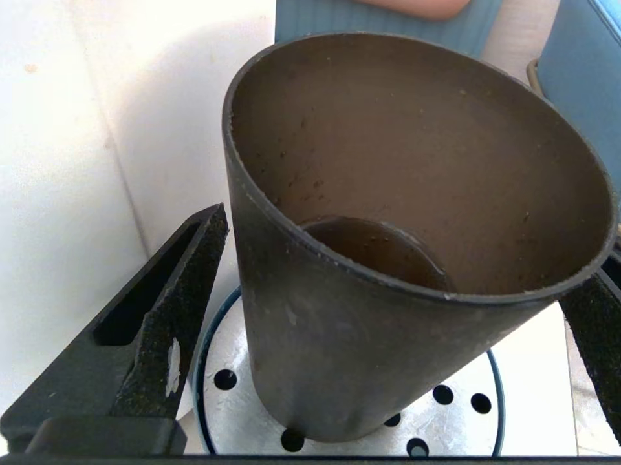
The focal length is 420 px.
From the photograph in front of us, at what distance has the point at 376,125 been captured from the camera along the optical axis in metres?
0.117

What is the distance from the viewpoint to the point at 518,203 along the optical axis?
0.103 m

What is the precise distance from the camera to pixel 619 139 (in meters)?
0.565

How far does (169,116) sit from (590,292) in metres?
0.095

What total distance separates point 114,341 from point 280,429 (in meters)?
0.084

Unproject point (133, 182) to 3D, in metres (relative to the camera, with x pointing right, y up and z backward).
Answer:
(-0.034, 0.010, -0.085)

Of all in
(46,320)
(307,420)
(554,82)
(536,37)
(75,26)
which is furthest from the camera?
(536,37)

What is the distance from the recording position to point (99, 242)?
8.3cm

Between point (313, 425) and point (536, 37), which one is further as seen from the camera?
point (536, 37)

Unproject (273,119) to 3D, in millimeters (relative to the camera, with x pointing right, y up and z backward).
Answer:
(-8, 26, -97)

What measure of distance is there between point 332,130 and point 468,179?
1.60 inches

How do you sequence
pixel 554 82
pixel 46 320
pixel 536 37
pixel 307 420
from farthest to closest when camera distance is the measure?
pixel 536 37, pixel 554 82, pixel 307 420, pixel 46 320

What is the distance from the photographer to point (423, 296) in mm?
54

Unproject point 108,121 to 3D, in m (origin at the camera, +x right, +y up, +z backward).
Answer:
(-0.032, 0.018, -0.071)

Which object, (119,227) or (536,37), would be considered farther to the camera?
(536,37)

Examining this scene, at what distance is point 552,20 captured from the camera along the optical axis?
91.4cm

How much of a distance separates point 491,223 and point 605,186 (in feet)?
0.114

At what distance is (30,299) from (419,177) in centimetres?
9.9

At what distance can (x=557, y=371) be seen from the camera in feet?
0.719

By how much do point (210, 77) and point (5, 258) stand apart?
0.054m

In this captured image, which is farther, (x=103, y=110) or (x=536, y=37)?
(x=536, y=37)

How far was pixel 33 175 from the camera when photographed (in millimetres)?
65

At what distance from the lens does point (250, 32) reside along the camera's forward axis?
110 millimetres
